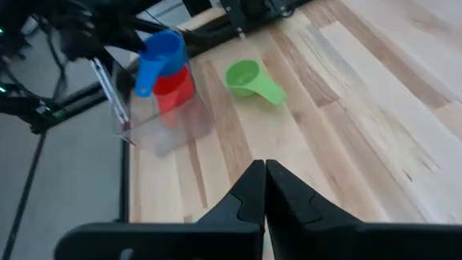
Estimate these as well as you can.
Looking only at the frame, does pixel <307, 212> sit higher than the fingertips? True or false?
false
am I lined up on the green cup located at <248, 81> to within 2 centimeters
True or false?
false
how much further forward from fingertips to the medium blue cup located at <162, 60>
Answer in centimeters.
37.1
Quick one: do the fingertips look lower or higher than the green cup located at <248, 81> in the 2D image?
lower
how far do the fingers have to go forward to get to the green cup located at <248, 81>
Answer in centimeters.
40.2
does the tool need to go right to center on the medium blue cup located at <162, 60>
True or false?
false
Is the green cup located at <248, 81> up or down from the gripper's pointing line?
down
